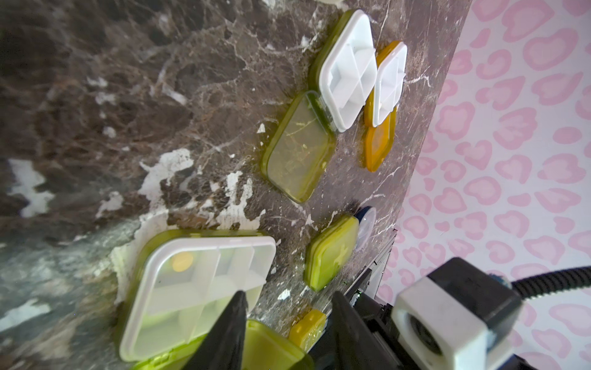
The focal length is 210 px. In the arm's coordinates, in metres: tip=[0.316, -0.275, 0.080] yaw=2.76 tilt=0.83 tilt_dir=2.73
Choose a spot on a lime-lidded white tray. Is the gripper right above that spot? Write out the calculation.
Lime-lidded white tray: pixel (347, 70)
Spot straight below the gripper: (226, 245)
Gap right in the picture ≈ 0.115 m
Gap up in the picture ≈ 0.086 m
Picture right, in the arm's axes = (cos(yaw), sin(yaw)) = (cos(2.76), sin(2.76)) = (-0.928, 0.372)
Picture up, in the arm's axes = (-sin(yaw), cos(yaw)) = (-0.372, -0.928)
Move = gap right × picture right + gap up × picture up = 0.115 × (-0.928, 0.372) + 0.086 × (-0.372, -0.928) = (-0.139, -0.037) m
Goal = tip + move = (0.316, -0.275) + (-0.139, -0.037) = (0.177, -0.312) m
Distance to move = √((-0.139)² + (-0.037)²) = 0.144 m
Lined up (within 0.02 m)? 0.144 ≥ 0.02, so no
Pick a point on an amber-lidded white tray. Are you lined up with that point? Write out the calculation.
Amber-lidded white tray: pixel (388, 83)
Spot straight below the gripper: (226, 245)
Gap right in the picture ≈ 0.204 m
Gap up in the picture ≈ 0.074 m
Picture right, in the arm's axes = (cos(yaw), sin(yaw)) = (cos(2.76), sin(2.76)) = (-0.928, 0.372)
Picture up, in the arm's axes = (-sin(yaw), cos(yaw)) = (-0.372, -0.928)
Move = gap right × picture right + gap up × picture up = 0.204 × (-0.928, 0.372) + 0.074 × (-0.372, -0.928) = (-0.217, 0.007) m
Goal = tip + move = (0.316, -0.275) + (-0.217, 0.007) = (0.099, -0.268) m
Distance to move = √((-0.217)² + 0.007²) = 0.217 m
Lined up (within 0.02 m)? 0.217 ≥ 0.02, so no
